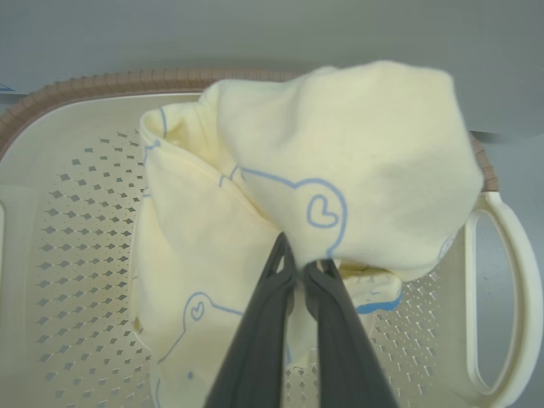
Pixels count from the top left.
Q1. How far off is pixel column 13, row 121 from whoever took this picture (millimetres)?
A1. 158 millimetres.

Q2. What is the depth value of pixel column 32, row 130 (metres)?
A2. 0.168 metres.

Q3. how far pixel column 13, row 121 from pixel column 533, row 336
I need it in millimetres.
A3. 267 millimetres.

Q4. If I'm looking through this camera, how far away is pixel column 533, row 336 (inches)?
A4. 3.9 inches.

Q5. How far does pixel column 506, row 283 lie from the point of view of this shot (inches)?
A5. 11.3 inches.

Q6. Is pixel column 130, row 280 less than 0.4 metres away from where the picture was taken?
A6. Yes.

